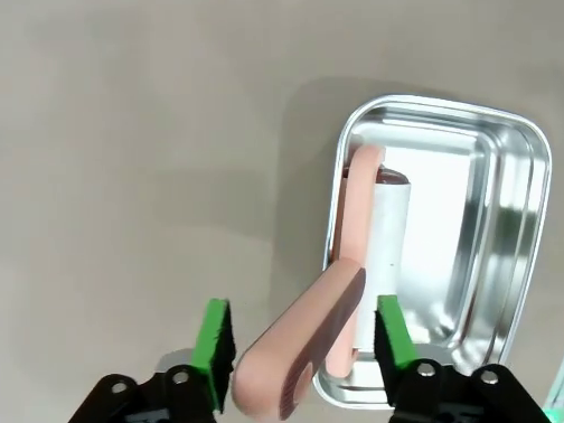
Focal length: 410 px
Operator: If I'm looking through this camera, how far away is the point at (113,268) (centimeters)?
Robot: The depth of the point at (113,268) is 26.8 centimeters.
Operator: How far does the point at (35,205) sit from the point at (113,268) (centimeters)?
Robot: The real-world distance between the point at (113,268) and the point at (35,205) is approximately 7.5 centimeters.
Operator: how far away is the point at (253,281) from the camera in this shot
I need it in centimeters.
Robot: The depth of the point at (253,281) is 27.1 centimeters.
Operator: Estimate the camera's range to the point at (113,139). I need it in centimeters.
Robot: In this image, the depth of the point at (113,139) is roughly 24.8 centimeters.
Operator: distance the point at (255,54) and the point at (253,281)
I need it in centimeters.
Robot: Taking depth into account, the point at (255,54) and the point at (253,281) are 14.8 centimeters apart.
Operator: Work out how far the point at (35,205) is from the camera's viewpoint. I need it in centimeters.
Robot: The point at (35,205) sits 25.7 centimeters from the camera.
Operator: I'd like the distance from the camera to the point at (331,397). I need it in centimeters.
Robot: From where the picture was taken, the point at (331,397) is about 22.8 centimeters away.
Operator: For this image, determine the depth of the point at (255,54). I need it in centimeters.
Robot: The point at (255,54) sits 23.7 centimeters from the camera.
